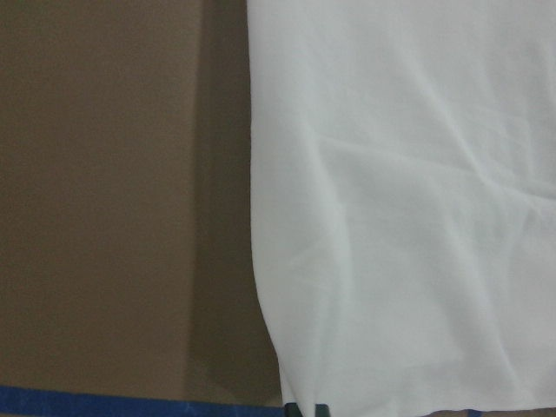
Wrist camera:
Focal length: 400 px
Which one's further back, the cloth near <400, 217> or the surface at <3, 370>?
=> cloth near <400, 217>
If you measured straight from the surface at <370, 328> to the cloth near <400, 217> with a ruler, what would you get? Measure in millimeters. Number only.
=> 59
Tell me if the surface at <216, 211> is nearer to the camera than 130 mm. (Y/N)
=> N.
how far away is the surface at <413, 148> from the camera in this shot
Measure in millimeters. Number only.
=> 215
